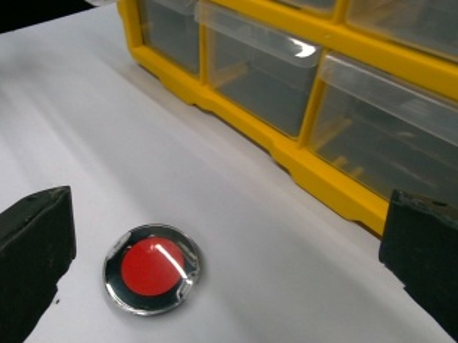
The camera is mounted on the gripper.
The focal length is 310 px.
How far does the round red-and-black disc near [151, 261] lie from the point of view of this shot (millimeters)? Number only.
207
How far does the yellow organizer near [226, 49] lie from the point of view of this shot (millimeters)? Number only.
268
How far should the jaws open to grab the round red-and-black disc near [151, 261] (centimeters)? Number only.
6.0
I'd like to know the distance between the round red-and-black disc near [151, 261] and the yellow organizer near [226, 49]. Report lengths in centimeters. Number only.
18.4
